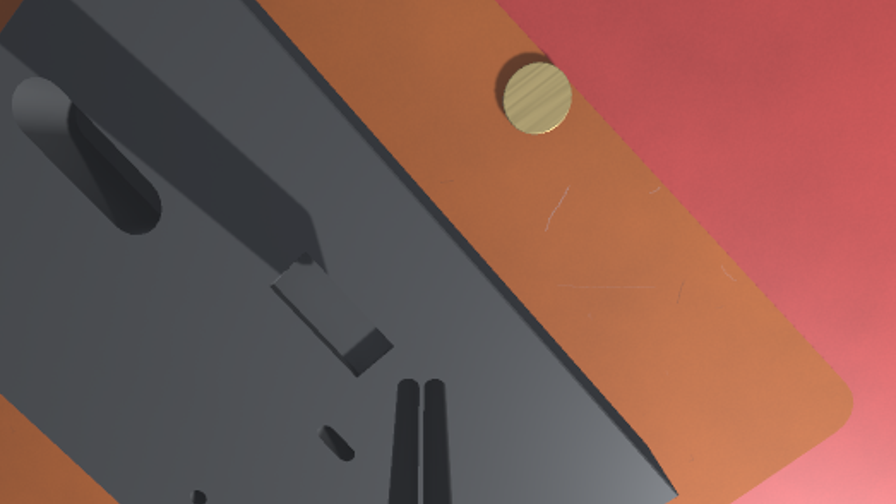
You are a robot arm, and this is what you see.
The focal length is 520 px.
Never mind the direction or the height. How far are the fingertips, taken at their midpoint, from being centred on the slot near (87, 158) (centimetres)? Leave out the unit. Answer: 10.7
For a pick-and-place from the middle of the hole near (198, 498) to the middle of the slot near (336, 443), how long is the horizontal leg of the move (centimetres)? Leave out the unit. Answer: 5.0
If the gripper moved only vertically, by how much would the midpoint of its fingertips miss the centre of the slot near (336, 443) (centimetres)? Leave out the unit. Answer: 3.6
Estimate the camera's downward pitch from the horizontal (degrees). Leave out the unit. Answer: 80
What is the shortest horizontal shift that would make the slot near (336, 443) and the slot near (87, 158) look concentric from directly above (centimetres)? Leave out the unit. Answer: 10.3
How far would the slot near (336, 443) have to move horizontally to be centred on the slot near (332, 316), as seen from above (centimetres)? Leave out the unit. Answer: 3.9
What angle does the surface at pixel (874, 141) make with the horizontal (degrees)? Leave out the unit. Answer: 0
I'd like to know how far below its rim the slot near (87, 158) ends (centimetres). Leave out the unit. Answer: 2.3
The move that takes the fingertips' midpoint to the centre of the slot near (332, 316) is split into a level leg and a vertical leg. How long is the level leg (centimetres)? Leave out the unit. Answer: 3.0
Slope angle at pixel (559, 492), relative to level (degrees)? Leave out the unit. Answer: 0
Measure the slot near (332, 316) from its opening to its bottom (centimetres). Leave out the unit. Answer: 0.3
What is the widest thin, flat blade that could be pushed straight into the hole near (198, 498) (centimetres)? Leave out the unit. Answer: 0.5
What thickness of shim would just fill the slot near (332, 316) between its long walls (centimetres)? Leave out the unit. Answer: 1.5
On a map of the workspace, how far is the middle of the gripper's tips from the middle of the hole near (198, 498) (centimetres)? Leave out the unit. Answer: 8.5
